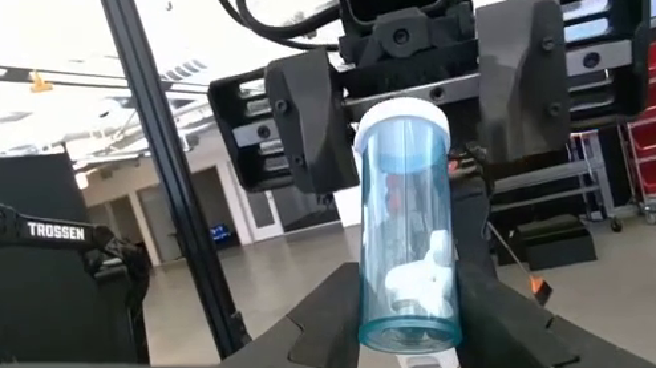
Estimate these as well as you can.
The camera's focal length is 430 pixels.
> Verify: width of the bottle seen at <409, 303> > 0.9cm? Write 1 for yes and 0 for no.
1
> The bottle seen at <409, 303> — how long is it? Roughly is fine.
7cm
